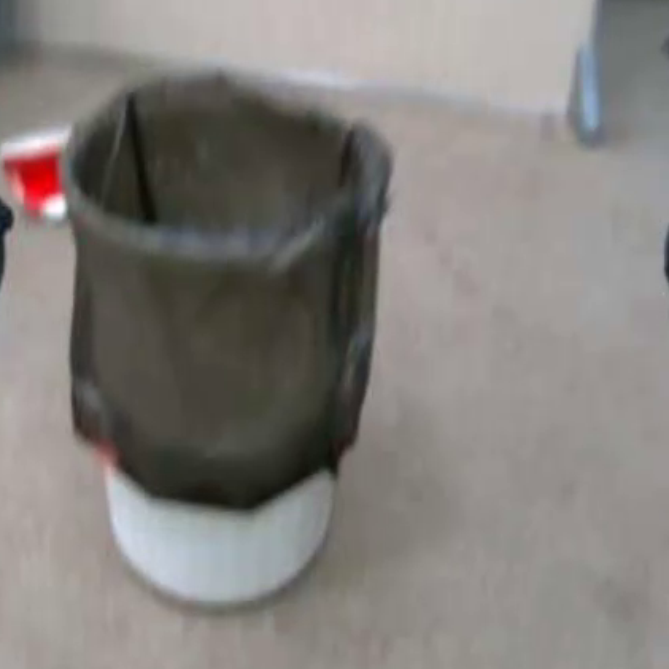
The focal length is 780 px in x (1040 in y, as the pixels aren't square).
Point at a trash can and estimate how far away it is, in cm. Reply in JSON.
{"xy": [223, 199], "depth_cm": 72.6}
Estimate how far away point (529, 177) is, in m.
1.300
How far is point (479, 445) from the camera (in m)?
0.779
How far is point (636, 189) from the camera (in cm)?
128.4
